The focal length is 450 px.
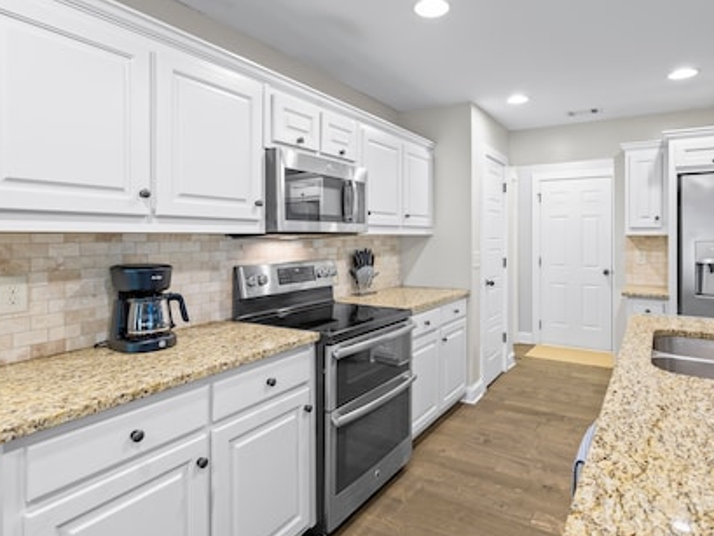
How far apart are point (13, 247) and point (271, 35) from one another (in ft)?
5.42

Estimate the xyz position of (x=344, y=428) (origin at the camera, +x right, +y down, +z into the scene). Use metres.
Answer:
(-0.04, 0.74, 2.21)

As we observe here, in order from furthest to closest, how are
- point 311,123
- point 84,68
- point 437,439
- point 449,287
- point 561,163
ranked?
point 561,163 → point 449,287 → point 437,439 → point 311,123 → point 84,68

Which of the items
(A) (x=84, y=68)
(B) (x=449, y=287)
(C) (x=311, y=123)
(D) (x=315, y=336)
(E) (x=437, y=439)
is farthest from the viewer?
(B) (x=449, y=287)

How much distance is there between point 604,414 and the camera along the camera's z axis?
1116mm

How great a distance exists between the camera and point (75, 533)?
1.36 meters

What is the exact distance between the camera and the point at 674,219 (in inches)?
132

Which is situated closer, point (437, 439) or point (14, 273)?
point (14, 273)

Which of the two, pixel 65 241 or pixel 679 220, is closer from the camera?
pixel 65 241

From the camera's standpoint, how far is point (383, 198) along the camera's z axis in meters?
3.17

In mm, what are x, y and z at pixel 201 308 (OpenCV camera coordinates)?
(-752, 185, 2344)

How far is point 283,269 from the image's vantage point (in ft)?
8.91

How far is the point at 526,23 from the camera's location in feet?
7.41

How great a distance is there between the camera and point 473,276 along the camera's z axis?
3.72 metres

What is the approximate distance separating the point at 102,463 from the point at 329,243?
201 cm

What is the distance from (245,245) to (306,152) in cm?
61

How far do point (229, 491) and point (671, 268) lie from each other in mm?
3496

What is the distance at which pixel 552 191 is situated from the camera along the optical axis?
4900mm

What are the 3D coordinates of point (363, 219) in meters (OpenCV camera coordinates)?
(0.06, -0.32, 2.89)

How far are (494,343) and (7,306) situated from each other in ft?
11.8

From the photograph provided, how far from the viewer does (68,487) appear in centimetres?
134

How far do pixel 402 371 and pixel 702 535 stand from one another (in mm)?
2012

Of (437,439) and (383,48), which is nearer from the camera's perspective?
(383,48)
